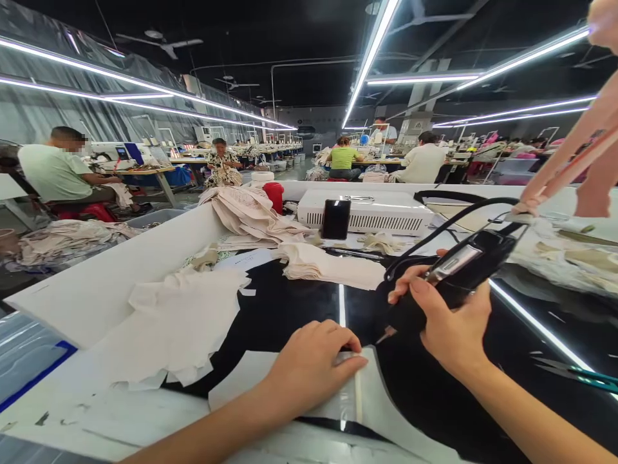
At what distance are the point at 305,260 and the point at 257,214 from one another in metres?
0.27

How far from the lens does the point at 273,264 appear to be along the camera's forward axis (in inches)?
18.06

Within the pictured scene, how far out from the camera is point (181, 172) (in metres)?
2.39

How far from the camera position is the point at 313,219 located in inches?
25.05

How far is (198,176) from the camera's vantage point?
363.6 cm

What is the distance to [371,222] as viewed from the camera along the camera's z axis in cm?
64.1

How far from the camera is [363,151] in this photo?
3042mm

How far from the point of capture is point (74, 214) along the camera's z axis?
191.6 cm

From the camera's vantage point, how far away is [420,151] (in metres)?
2.50

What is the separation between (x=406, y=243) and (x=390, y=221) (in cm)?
11.7

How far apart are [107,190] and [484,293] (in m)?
2.74

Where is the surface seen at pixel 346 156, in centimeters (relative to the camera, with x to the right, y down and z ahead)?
(51.2, -138.2, 281.5)

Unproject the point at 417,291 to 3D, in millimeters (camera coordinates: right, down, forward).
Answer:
(100, 73, 194)

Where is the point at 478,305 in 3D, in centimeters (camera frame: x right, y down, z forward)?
(15.9, 9.2, 20.2)

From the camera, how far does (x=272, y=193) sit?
27.07 inches

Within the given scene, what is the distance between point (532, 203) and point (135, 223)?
2.05m

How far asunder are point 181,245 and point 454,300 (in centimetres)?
50.5
